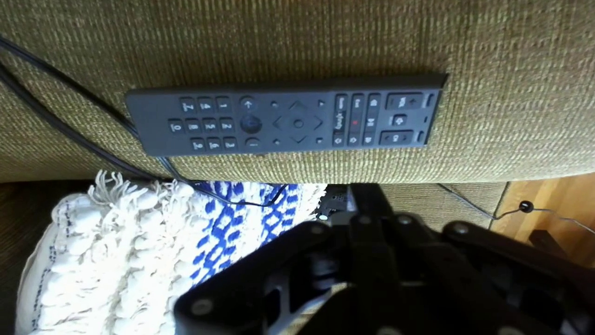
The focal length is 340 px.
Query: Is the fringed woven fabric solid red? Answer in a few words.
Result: No, it's white and blue
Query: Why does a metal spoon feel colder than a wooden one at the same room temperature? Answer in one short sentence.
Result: Metal conducts heat away from your hand faster than wood does.
Query: What's the depth of the whole remote at (278, 122) in this frame?
Result: 19.6 cm.
Query: The spot at (195, 270) further away than the spot at (137, 70)?
Result: Yep.
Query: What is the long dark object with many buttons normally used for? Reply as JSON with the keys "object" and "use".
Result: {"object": "remote control", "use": "controlling a TV or similar device from a distance"}
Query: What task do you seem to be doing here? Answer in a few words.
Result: Probably reaching for the remote
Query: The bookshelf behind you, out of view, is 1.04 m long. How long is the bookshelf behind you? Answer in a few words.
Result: 1.04 m
Query: Camera-wise, the spot at (542, 72) or the spot at (299, 226), which is closer?
Result: The spot at (299, 226).
